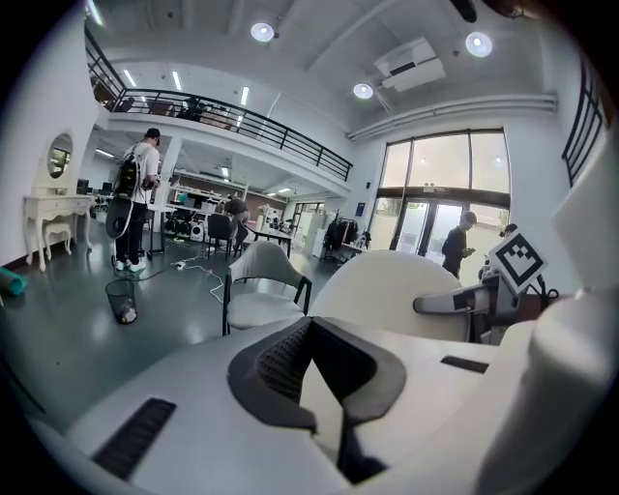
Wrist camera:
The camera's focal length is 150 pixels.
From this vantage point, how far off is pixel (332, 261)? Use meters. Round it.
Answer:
roughly 4.84 m
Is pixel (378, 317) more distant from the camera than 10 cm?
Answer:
yes
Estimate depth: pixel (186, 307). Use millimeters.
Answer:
roughly 1050 mm
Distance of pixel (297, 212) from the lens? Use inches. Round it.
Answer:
roughly 264 in
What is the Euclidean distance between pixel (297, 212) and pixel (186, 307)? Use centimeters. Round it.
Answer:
roughly 611 cm
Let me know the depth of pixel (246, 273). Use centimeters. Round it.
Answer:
roughly 93 cm
